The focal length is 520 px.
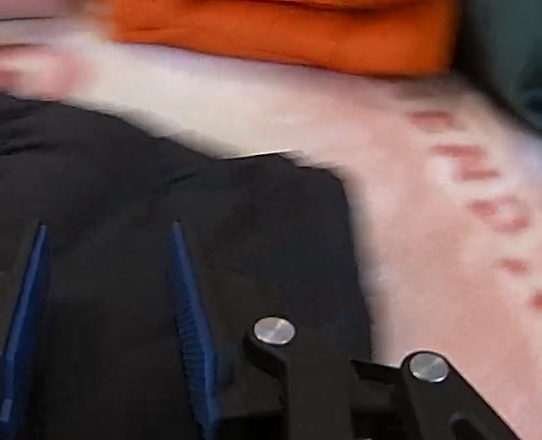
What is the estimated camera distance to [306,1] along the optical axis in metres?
0.279

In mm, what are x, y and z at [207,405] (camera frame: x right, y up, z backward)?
(-8, -28, -74)

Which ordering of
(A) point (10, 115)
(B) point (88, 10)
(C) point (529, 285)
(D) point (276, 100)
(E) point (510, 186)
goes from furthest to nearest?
(B) point (88, 10)
(D) point (276, 100)
(E) point (510, 186)
(C) point (529, 285)
(A) point (10, 115)

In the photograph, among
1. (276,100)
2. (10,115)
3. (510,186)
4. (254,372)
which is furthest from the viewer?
(276,100)

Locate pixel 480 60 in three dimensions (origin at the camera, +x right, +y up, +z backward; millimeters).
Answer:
(131, 86, -287)

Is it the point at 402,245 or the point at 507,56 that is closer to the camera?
the point at 402,245

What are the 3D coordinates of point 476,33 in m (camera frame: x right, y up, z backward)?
(0.131, 0.102, -0.287)

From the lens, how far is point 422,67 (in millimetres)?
288

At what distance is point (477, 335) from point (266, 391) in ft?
0.464

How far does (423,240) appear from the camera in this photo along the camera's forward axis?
0.727 ft

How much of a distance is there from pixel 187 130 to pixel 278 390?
7.83 inches

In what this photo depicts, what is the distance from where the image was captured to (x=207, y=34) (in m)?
0.293

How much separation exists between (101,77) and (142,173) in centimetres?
13.4

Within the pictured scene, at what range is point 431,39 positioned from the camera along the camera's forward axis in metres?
0.280

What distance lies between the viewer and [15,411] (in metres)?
0.067

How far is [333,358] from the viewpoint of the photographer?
8.1 centimetres

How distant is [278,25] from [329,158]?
0.091 m

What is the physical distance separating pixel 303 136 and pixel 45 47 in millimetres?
177

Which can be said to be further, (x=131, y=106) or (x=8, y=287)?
(x=131, y=106)

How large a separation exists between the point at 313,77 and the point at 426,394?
24.5 cm

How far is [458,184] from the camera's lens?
0.805 ft

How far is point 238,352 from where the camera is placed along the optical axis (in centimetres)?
8.3

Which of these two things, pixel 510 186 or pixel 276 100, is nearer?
pixel 510 186
